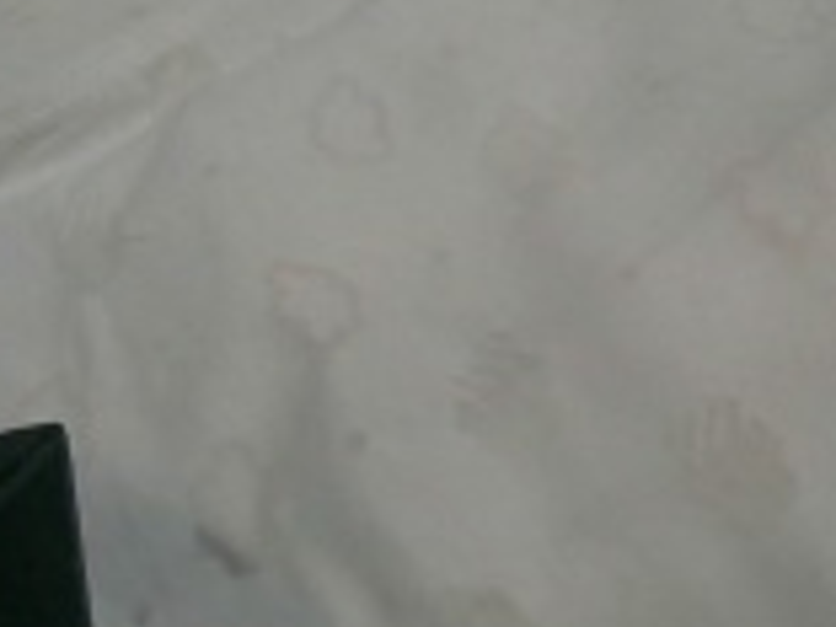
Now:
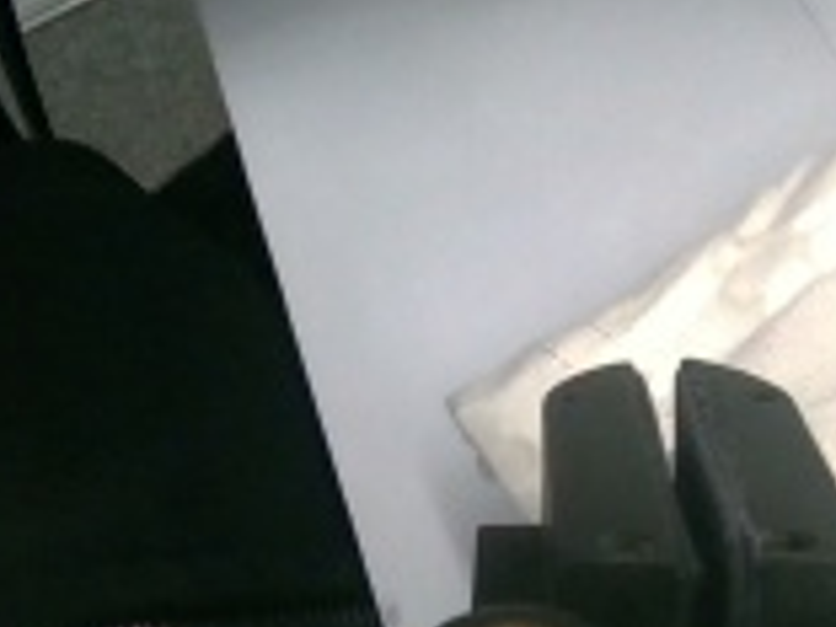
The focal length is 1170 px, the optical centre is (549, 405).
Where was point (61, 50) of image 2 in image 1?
out of view
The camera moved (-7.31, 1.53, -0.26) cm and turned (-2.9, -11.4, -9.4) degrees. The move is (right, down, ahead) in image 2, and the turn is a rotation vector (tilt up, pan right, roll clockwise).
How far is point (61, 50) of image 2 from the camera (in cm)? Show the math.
Match in image 1: out of view, so can't triangulate
Depth ≈ 115.1 cm
